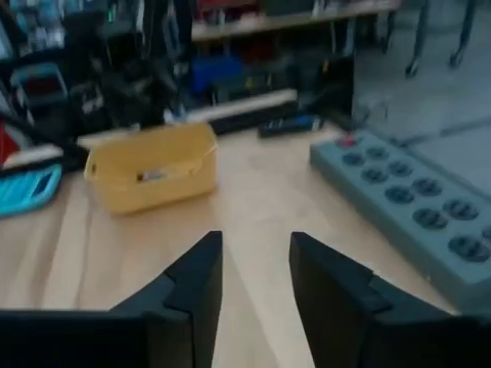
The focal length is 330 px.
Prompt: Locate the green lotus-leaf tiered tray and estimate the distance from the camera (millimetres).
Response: I don't see any green lotus-leaf tiered tray in this image.

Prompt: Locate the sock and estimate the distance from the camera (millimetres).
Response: I don't see any sock in this image.

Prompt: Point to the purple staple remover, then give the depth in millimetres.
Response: I can't answer that: there isn't a purple staple remover in the photo.

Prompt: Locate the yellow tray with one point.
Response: (149, 163)

